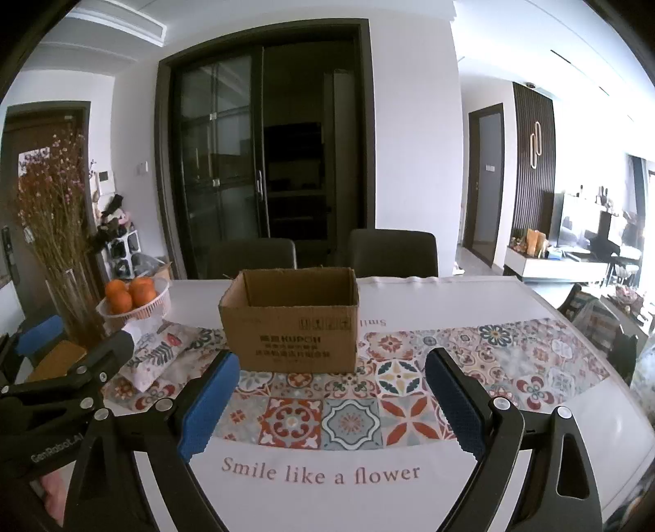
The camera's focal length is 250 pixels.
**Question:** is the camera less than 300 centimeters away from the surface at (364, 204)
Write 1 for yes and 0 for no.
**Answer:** 1

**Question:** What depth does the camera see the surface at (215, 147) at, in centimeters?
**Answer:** 145.5 centimeters.

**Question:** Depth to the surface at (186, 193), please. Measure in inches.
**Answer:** 62.6 inches.

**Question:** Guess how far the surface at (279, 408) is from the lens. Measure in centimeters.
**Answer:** 37.1 centimeters.

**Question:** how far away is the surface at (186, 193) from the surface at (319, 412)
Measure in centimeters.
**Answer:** 184.4 centimeters.

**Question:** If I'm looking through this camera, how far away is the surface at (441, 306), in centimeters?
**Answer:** 64.1 centimeters.

